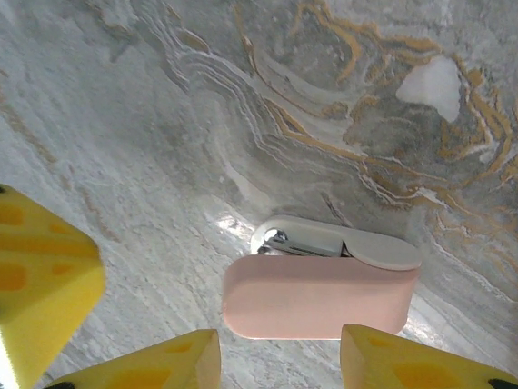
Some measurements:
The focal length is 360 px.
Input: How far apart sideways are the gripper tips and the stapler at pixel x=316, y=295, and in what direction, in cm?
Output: Right 1.1 cm
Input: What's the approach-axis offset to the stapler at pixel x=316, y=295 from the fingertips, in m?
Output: 0.017 m
